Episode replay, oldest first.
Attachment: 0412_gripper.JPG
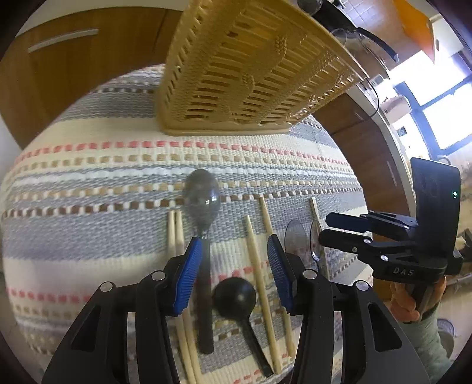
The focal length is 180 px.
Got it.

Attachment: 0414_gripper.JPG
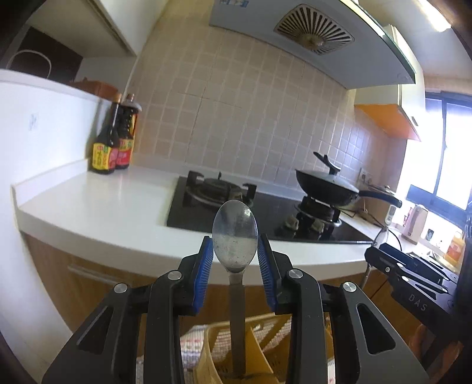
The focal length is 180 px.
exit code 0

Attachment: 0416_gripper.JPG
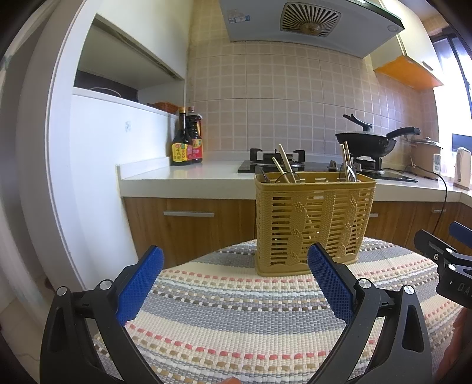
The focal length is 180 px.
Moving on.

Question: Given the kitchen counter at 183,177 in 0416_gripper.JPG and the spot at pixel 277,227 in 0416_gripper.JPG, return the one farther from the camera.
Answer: The kitchen counter at 183,177 in 0416_gripper.JPG.

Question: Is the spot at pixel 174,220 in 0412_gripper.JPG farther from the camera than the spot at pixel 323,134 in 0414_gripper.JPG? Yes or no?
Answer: No.

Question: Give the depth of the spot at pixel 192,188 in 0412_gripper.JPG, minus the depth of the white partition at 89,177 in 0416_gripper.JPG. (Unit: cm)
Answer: -18.0 cm.

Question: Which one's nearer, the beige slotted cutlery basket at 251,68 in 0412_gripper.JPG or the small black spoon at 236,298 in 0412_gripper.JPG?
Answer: The beige slotted cutlery basket.

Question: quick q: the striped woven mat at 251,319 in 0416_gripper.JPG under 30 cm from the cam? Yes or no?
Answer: Yes.

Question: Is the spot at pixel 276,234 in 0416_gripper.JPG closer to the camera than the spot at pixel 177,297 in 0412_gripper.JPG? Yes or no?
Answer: No.

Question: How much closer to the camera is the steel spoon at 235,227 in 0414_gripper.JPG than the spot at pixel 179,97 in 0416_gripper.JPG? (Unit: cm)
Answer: 76.9 cm.

